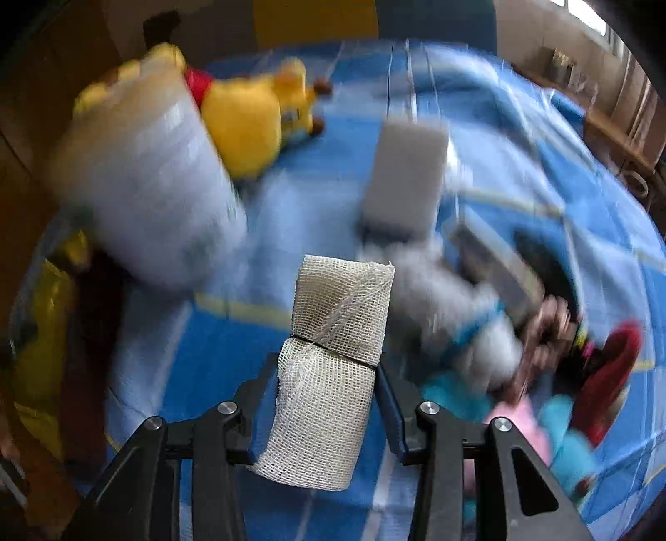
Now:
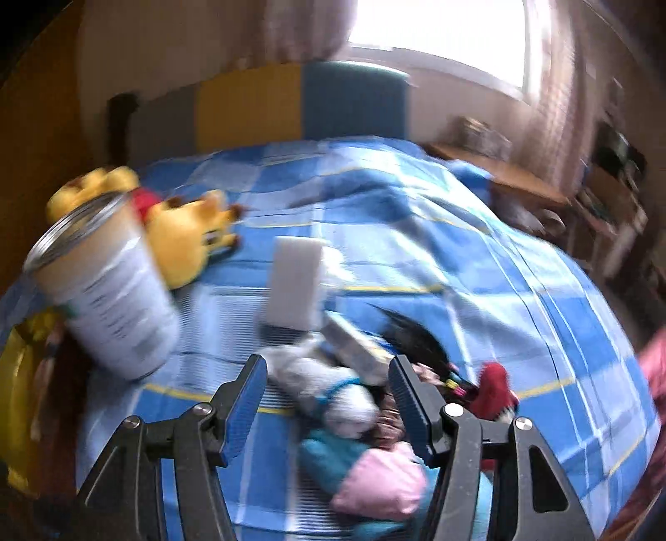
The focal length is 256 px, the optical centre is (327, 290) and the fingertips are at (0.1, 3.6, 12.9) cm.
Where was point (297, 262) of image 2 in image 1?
[412, 148]
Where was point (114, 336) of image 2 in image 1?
[153, 238]
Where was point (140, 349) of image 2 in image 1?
[190, 250]
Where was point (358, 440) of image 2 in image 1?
[489, 392]
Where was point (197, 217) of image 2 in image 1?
[271, 91]
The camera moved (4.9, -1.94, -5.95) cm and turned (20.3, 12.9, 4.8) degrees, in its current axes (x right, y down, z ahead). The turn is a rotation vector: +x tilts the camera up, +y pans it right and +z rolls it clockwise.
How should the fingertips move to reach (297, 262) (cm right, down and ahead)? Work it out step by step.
Same point in image 1: (412, 148)
Lens distortion: too large to triangulate
Depth by eye ≈ 26.5 cm
Right of the camera = (x − centre x) × depth / focal length = (297 − 327) × 26.5 / 256 = -3.1 cm
Down from the camera = (y − centre y) × depth / focal length = (262 − 290) × 26.5 / 256 = -2.9 cm
Offset = (right, down, depth) − fingertips = (-3.1, -2.9, 26.5) − (0.1, 3.6, 12.9) = (-3.2, -6.5, 13.6) cm
Is that point where the fingertips would close? no
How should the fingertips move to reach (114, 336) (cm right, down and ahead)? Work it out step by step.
Same point in image 1: (153, 238)
Lens distortion: too large to triangulate
Depth by eye ≈ 17.0 cm
Right of the camera ≈ -19.3 cm
Down from the camera ≈ 4.2 cm
Offset = (right, down, depth) − fingertips = (-19.3, 4.2, 17.0) − (0.1, 3.6, 12.9) = (-19.4, 0.6, 4.1) cm
Is that point where the fingertips would close? no
